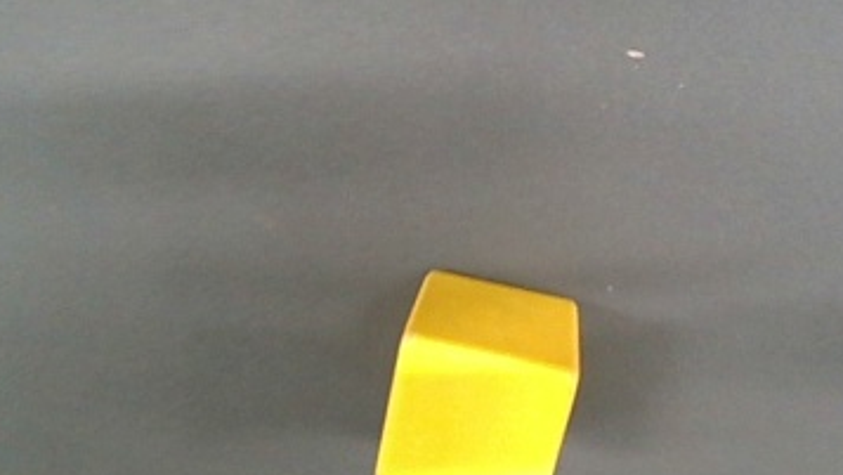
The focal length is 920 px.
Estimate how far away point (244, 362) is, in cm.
30.8
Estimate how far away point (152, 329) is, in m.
0.306
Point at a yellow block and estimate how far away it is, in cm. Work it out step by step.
Pixel: (487, 358)
Opposite edges: (396, 375), (566, 413)
Size in pixels = √((566 - 396)² + (413 - 375)²) = 174 px
Physical size ≈ 4.6 cm
Depth = focal length × physical size / size in pixels = 920 × 4.6 / 174 = 24.3 cm
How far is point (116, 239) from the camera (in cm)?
29.6
